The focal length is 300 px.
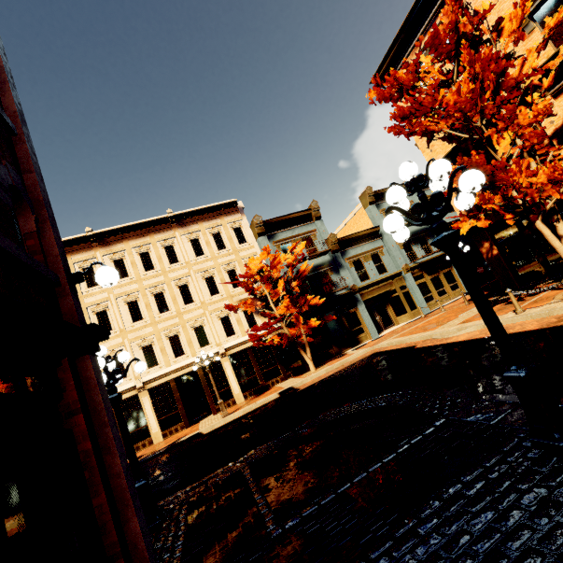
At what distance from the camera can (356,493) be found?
3.99 metres

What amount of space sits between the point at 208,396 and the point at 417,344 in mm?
12521

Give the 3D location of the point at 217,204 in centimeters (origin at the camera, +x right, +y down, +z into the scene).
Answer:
(-464, -560, 2181)

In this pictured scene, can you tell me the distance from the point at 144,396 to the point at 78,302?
615 inches

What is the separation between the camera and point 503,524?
2.54 m

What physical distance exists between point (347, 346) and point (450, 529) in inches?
740

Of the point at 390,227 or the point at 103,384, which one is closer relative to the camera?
the point at 390,227

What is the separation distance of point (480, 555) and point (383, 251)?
23.6m

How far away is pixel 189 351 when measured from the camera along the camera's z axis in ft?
62.5

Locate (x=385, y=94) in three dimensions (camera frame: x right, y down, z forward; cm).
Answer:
(406, -730, 1170)

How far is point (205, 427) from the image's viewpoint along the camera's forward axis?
49.7 feet

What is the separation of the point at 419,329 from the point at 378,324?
6.64 meters

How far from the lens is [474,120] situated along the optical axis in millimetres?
9392

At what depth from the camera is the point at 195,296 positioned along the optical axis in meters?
20.2

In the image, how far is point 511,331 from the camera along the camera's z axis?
876 cm

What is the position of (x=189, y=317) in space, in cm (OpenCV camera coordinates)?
(-597, 237, 1947)

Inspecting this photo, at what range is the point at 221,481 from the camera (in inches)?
262

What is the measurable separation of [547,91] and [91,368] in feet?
58.1

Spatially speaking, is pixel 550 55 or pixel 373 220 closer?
pixel 550 55

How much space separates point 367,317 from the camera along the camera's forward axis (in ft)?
71.8

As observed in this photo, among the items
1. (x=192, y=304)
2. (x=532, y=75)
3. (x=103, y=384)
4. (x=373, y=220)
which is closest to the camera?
(x=103, y=384)

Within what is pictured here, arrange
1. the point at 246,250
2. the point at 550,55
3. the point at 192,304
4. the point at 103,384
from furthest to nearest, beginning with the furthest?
the point at 246,250 → the point at 192,304 → the point at 550,55 → the point at 103,384

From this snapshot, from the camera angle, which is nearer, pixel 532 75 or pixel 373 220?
pixel 532 75
